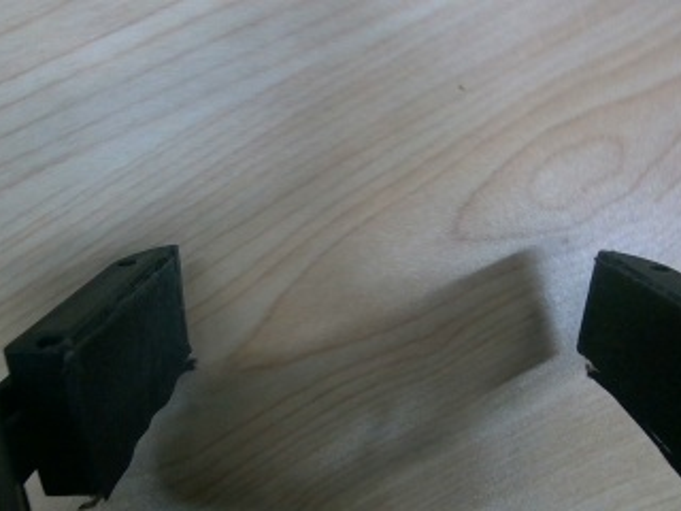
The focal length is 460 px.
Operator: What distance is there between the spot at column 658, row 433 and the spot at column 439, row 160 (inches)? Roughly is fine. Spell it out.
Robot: three inches
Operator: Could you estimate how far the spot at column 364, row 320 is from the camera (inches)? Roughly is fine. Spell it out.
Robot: four inches
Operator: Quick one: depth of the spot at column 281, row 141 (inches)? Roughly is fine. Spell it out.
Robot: four inches
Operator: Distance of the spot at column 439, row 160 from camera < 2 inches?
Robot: nope
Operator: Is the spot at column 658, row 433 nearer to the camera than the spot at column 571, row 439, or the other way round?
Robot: the spot at column 658, row 433
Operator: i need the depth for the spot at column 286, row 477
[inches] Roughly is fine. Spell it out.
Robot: four inches
